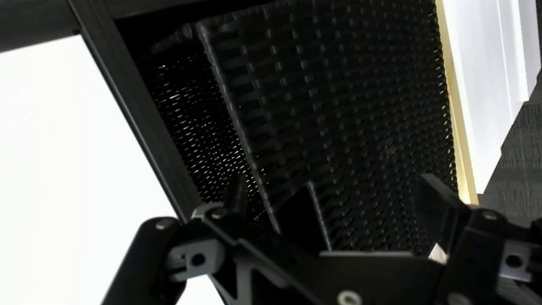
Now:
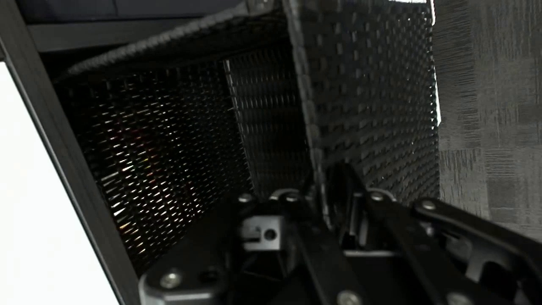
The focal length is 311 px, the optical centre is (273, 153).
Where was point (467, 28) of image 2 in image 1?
out of view
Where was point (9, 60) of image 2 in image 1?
[86, 31]
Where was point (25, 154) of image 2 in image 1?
[113, 139]
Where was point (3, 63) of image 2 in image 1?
[80, 36]
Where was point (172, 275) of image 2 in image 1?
on the gripper
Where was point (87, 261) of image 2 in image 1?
hidden
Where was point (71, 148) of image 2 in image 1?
[158, 129]
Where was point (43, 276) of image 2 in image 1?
hidden
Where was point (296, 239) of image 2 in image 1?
on the gripper
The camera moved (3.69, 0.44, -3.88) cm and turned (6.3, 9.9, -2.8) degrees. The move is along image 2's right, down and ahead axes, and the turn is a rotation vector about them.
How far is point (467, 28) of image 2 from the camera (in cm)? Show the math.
In image 1: out of view, so can't triangulate
Depth by eye ≈ 110.7 cm
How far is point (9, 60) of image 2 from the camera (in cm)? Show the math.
In image 1: (86, 31)
Lens distortion: small
Corrected for the turn = (86, 31) rotated by (-6.3, -9.9, 2.8) degrees = (20, 45)
Shift in y = 45 − 60 = -15 px
Pixels from centre = 45 − 153 = -108 px
Depth = (focal length × move down − pixels from centre × move ahead) ÷ shift = (311 × 0.44 − (-108) × (-3.88)) ÷ (-15) = (136.84 − 419.04) ÷ (-15) = -282.2 ÷ (-15) = 18.8 cm
